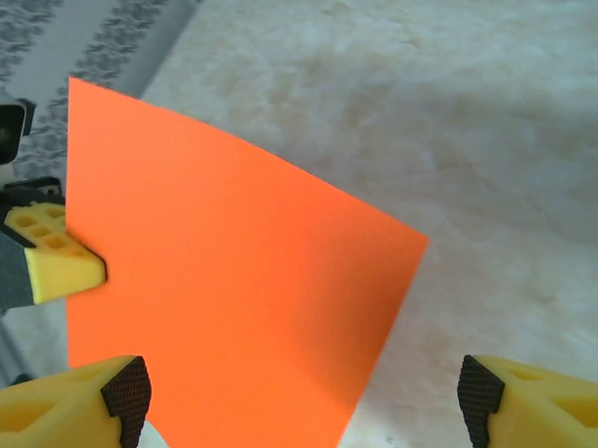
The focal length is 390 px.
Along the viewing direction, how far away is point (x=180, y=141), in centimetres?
Approx. 17.2 cm
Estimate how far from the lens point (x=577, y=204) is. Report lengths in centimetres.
Approx. 28.4 cm
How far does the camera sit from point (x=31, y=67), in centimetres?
Approx. 64.4 cm
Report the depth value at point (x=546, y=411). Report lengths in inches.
Approx. 2.5 in
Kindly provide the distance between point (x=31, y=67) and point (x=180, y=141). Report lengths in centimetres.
Approx. 65.3 cm
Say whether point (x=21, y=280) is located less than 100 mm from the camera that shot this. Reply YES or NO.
NO
